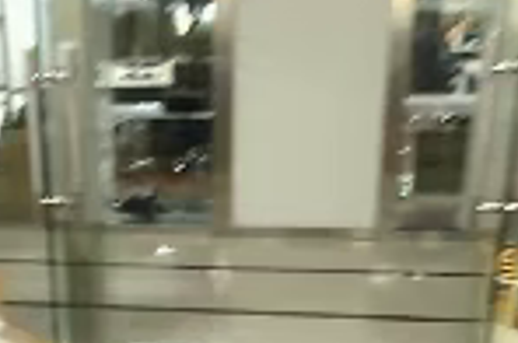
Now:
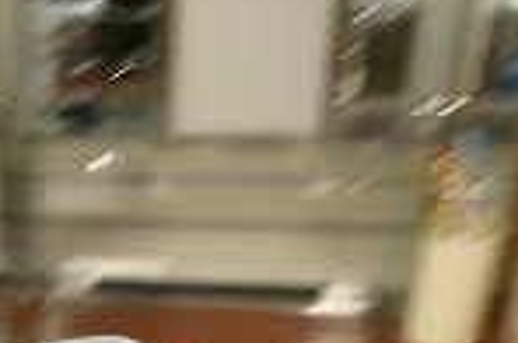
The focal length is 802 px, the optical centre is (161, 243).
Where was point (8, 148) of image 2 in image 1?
[77, 238]
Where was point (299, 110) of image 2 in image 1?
[356, 203]
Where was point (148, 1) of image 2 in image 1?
[206, 103]
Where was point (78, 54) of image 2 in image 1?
[137, 151]
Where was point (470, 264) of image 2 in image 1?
out of view
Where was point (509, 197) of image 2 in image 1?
out of view
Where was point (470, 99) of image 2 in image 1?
out of view
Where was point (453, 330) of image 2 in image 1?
out of view
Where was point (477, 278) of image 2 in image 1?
out of view
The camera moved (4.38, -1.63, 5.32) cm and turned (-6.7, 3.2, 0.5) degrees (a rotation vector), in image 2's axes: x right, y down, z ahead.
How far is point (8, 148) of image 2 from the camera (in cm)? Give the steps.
Match in image 1: (77, 238)
Lens distortion: small
Without the rotation = (77, 238) rotated by (6.7, -3.2, -0.5) degrees = (30, 144)
Parallax in x = 30 - 8 = 22 px
Pixels from centre = 30 - 161 = -131 px
Depth = (focal length × move right - pixels from centre × move ahead) / parallax = (802 × 4.38 - (-131) × 5.32) / 22 = (3512.76 - (-696.92)) / 22 = 4209.68 / 22 = 191.3 cm
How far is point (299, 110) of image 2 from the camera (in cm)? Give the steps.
Match in image 1: (356, 203)
Lens distortion: small
Without the rotation = (356, 203) rotated by (6.7, -3.2, -0.5) degrees = (311, 108)
Parallax in x = 311 - 299 = 12 px
Pixels from centre = 311 - 161 = 150 px
Depth = (focal length × move right - pixels from centre × move ahead) / parallax = (802 × 4.38 - 150 × 5.32) / 12 = (3512.76 - 798) / 12 = 2714.76 / 12 = 226.2 cm
